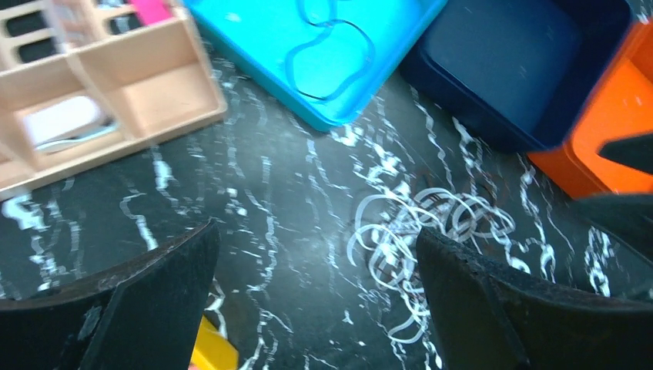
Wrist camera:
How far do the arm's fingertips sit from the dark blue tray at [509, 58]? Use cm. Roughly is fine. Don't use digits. Thirty-six centimetres
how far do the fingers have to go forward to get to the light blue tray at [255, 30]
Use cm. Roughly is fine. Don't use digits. Twenty-five centimetres
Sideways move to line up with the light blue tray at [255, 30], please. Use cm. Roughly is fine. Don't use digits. Six centimetres left
